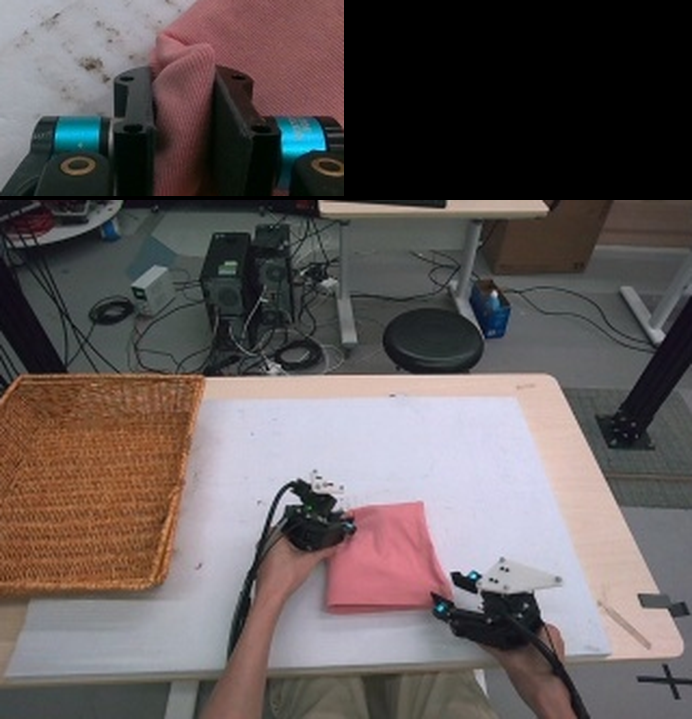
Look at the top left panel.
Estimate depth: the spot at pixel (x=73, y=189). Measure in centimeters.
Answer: 6.4 centimeters
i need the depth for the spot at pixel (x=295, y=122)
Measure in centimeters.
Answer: 8.4 centimeters
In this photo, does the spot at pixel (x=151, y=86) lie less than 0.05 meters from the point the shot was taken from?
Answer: No
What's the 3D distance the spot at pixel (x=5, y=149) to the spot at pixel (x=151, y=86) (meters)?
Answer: 0.044 meters
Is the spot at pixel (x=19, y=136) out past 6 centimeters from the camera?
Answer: Yes
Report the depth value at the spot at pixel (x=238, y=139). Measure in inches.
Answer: 3.1 inches
